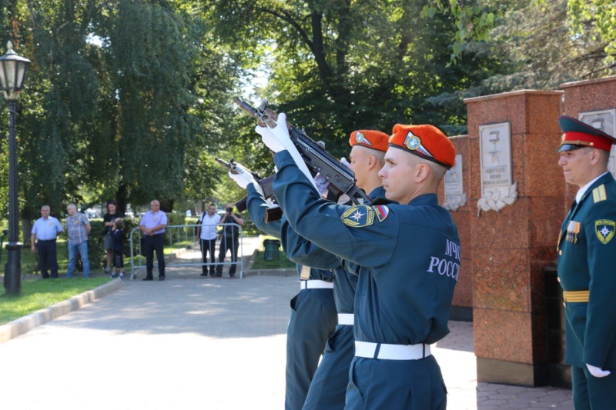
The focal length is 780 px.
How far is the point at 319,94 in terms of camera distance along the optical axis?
26.9 meters

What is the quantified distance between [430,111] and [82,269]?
38.7 ft

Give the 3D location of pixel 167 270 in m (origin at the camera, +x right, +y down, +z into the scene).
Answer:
(-3.96, 1.85, 22.11)

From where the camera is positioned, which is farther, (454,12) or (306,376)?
(454,12)

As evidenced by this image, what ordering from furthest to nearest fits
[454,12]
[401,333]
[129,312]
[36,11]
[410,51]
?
[410,51]
[36,11]
[129,312]
[454,12]
[401,333]

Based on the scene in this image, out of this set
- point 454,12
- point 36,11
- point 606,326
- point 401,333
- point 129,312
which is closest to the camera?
point 401,333

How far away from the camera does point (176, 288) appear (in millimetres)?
17797

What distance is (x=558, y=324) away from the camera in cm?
714

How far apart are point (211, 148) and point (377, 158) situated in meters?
28.8

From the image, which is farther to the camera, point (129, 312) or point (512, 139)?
point (129, 312)

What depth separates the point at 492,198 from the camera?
7.46 metres

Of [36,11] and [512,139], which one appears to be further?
[36,11]

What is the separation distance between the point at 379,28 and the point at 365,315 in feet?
75.4

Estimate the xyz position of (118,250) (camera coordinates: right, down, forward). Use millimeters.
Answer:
(-4792, 1152, 19875)

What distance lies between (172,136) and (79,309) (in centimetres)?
1016

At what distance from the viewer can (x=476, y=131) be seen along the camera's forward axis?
300 inches

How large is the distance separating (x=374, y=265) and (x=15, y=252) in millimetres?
12807

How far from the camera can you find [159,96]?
22984 mm

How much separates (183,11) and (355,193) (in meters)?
24.0

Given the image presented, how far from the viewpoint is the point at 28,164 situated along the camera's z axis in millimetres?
22078

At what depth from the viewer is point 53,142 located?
69.5 feet

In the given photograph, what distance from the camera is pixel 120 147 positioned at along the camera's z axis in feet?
79.0

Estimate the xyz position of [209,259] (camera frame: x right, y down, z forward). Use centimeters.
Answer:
(-263, 145, 2083)
